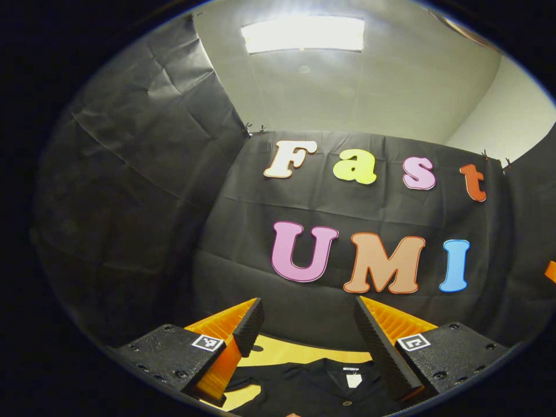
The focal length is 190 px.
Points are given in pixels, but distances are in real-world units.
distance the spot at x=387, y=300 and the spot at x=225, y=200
101.8cm

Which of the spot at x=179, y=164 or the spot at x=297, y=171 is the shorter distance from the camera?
The spot at x=179, y=164

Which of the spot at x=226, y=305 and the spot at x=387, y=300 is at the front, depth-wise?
The spot at x=387, y=300

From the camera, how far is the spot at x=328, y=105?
207.0cm

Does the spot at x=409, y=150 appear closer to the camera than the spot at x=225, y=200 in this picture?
Yes

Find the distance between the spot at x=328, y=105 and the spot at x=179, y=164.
219.2cm

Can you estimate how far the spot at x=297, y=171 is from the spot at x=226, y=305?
86.7cm

